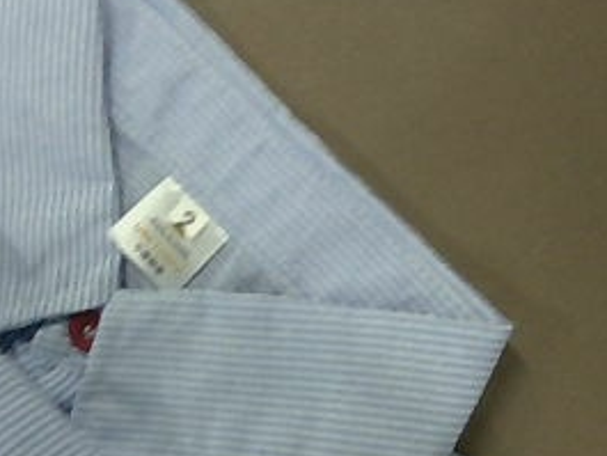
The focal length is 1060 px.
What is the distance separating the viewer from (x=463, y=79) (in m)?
0.287

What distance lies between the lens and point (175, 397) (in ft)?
0.920

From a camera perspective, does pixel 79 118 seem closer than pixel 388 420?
No

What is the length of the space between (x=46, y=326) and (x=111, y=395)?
0.027 metres

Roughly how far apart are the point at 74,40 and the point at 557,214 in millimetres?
142

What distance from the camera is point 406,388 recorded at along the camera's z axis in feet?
0.870

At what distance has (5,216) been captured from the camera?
0.297 metres

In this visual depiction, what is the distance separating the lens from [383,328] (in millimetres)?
268

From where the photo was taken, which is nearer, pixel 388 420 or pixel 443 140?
pixel 388 420

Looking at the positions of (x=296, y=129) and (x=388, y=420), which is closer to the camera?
(x=388, y=420)

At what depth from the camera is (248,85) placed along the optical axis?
0.291 meters

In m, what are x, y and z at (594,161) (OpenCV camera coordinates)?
(0.076, -0.017, 0.279)

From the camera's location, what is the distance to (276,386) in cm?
27.4

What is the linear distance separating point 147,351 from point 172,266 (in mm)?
24

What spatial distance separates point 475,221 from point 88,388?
11.3cm

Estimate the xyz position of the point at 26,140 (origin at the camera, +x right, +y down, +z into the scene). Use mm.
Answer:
(-78, -24, 296)

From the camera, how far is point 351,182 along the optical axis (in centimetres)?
28.0

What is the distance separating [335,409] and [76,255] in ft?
0.277

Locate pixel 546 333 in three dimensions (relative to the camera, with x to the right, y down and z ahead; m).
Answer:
(0.063, 0.027, 0.273)

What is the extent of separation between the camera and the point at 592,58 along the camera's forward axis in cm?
28.4

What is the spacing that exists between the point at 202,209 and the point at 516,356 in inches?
3.62
